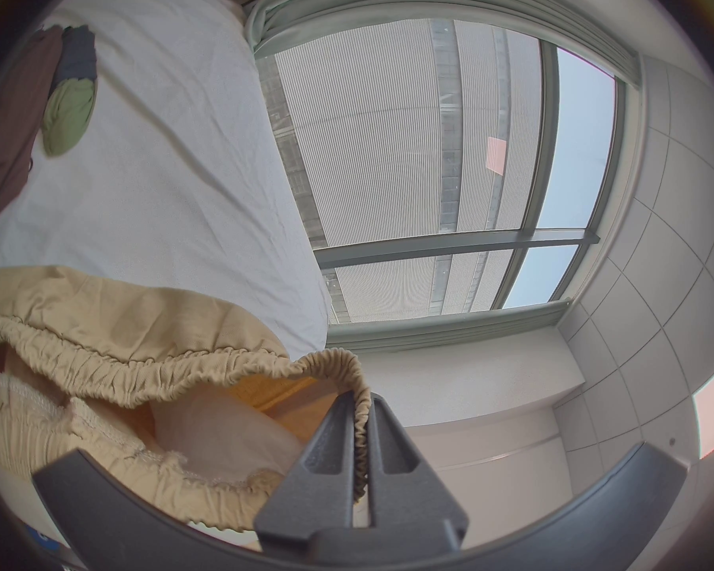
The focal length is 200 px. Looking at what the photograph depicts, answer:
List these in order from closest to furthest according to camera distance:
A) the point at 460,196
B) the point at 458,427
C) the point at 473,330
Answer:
the point at 460,196, the point at 458,427, the point at 473,330

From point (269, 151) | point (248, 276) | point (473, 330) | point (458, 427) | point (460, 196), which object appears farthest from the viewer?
point (473, 330)

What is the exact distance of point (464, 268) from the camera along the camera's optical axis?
151.2cm

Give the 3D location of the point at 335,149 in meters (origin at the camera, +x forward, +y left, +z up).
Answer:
(1.025, 0.120, 0.766)

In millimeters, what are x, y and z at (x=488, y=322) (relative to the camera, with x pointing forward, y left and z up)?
(1766, -1274, -354)

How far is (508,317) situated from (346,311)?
5.227 feet

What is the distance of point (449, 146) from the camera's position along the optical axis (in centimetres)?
99.0

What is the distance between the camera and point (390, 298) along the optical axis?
1.725 metres

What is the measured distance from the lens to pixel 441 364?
1.881m

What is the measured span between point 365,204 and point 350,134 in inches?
17.05

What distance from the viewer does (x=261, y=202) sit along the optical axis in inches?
28.77

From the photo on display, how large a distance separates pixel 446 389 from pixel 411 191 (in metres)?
1.724

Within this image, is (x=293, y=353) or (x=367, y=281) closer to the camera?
(x=293, y=353)

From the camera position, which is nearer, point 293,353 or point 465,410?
point 293,353

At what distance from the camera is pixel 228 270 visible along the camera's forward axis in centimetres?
52.6

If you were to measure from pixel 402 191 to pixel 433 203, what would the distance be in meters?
0.230

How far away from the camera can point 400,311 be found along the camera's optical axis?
1.839 meters

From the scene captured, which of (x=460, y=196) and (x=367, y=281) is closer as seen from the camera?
(x=460, y=196)

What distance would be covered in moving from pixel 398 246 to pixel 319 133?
87.1 centimetres

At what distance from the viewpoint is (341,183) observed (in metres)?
1.168

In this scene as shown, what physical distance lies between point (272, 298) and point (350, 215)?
0.813 metres

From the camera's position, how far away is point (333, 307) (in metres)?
1.782

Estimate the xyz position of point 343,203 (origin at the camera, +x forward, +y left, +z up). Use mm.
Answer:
(1261, 87, 527)
